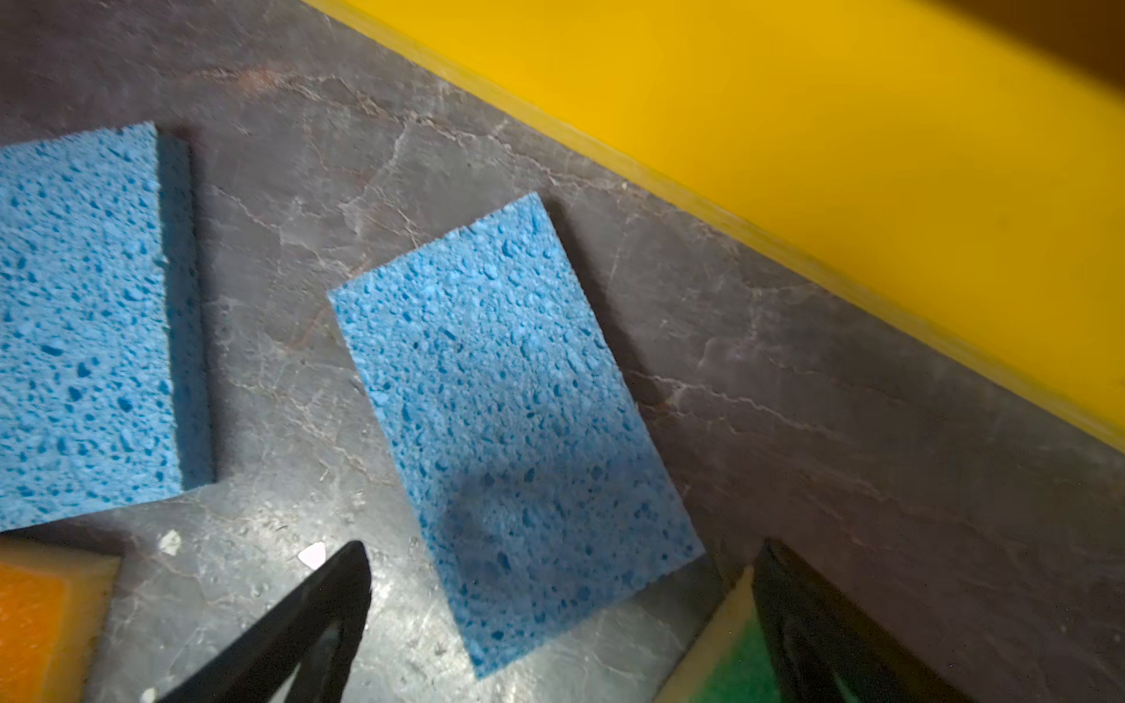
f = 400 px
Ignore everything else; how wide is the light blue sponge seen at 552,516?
7.5 cm
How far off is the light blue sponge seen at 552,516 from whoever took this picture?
12.3 cm
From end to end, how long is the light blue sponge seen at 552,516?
12.0 cm
